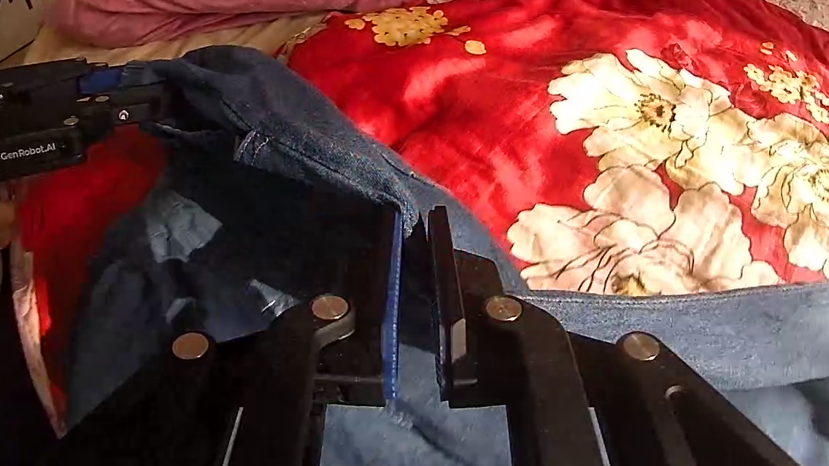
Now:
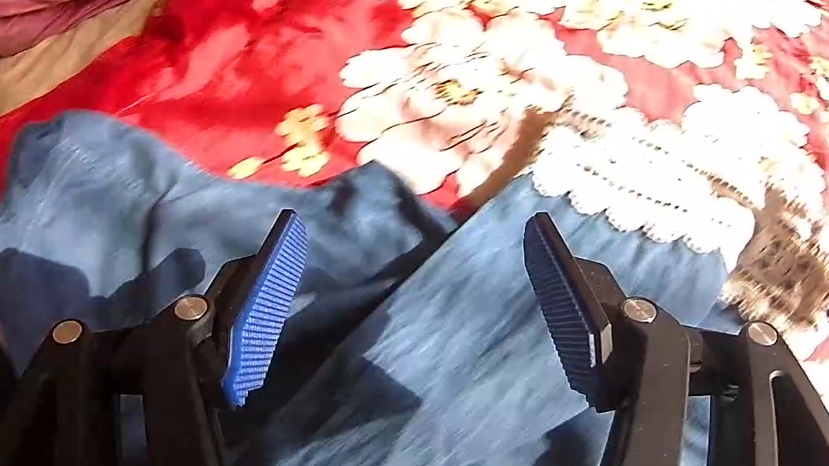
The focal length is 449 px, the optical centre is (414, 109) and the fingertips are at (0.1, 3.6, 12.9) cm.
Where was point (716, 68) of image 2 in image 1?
out of view
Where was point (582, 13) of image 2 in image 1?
[771, 200]
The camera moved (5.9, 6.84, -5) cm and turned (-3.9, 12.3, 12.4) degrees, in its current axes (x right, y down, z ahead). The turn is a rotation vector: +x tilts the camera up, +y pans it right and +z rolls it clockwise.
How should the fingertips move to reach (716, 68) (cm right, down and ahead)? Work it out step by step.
In image 1: out of view, so can't triangulate
Depth ≈ 26.1 cm
Right of the camera ≈ 21.1 cm
Down from the camera ≈ -2.9 cm
From the fingertips = (right, down, depth) − fingertips = (21.1, -2.9, 26.1) − (0.1, 3.6, 12.9) = (21.0, -6.5, 13.2) cm
Between the fingers? no
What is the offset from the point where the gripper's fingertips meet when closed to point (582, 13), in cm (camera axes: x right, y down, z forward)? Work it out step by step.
In image 1: (771, 200)
Lens distortion: too large to triangulate
Depth ≈ 31.4 cm
Right of the camera ≈ 12.6 cm
Down from the camera ≈ -7.2 cm
From the fingertips = (right, down, depth) − fingertips = (12.6, -7.2, 31.4) − (0.1, 3.6, 12.9) = (12.5, -10.8, 18.5) cm
Between the fingers? no
